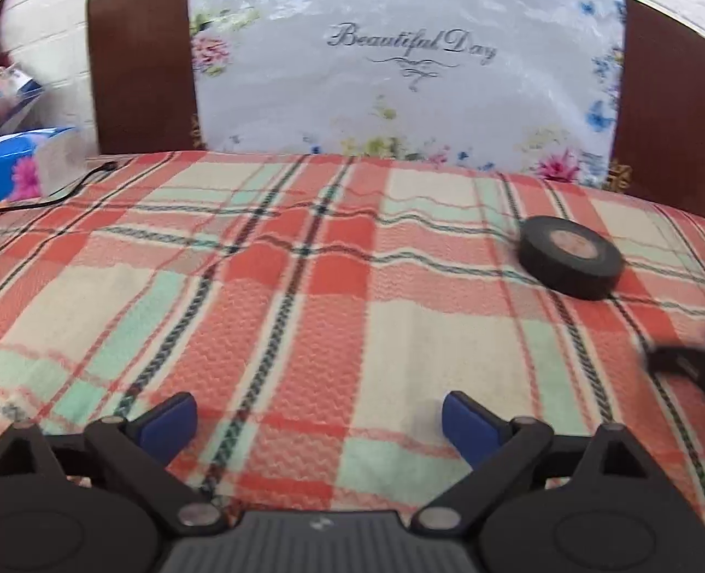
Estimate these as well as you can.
| viewer distance to the plaid blanket at pixel <274, 301> (inches) | 7.7 |
| viewer distance to the spot at pixel <131, 191> (inches) | 12.3 |
| viewer distance to the headboard cover at pixel <406, 60> (inches) | 14.1 |
| viewer distance to the spot at pixel <493, 56> (inches) | 13.5 |
| viewer distance to the spot at pixel <335, 280> (inches) | 8.3 |
| viewer distance to the spot at pixel <394, 364> (inches) | 6.5 |
